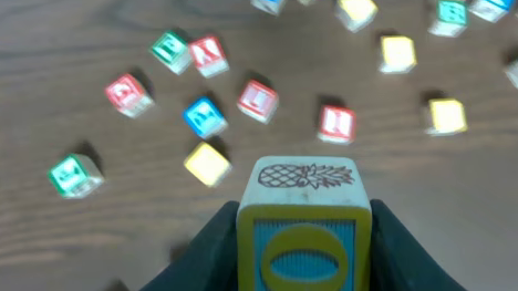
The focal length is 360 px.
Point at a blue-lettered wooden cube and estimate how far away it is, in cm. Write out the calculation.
Position in the image: (306, 219)
Endpoints: (236, 224), (371, 224)
Apparent size = 371 − 236 = 135 px
Actual size ≈ 2.9 cm
Depth = focal length × actual size ÷ apparent size = 360 × 2.9 ÷ 135 = 7.7 cm
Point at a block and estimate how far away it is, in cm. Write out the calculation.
Position in the image: (207, 164)
Endpoints: (192, 152), (222, 178)
Apparent size = √((222 − 192)² + (178 − 152)²) = 40 px
Actual size ≈ 3.9 cm
Depth = focal length × actual size ÷ apparent size = 360 × 3.9 ÷ 40 = 35.1 cm
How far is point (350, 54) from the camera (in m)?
0.421
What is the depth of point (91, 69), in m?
0.404
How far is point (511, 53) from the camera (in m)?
0.431
